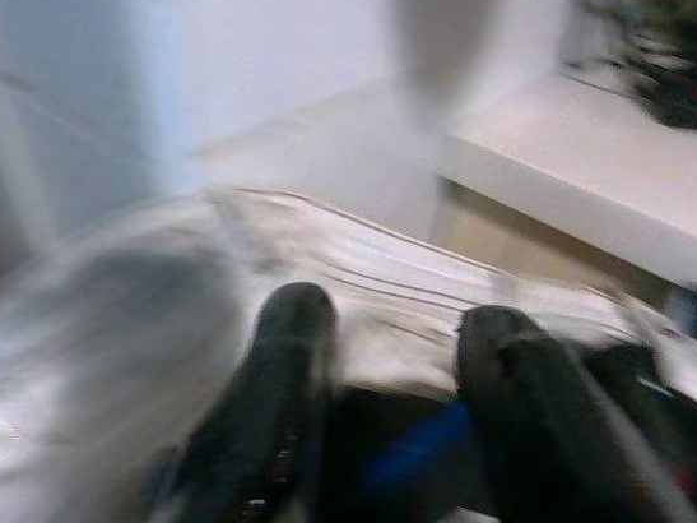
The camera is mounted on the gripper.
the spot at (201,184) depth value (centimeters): 18.0
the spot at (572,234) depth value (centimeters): 32.8
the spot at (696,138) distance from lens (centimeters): 37.3
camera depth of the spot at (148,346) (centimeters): 14.9
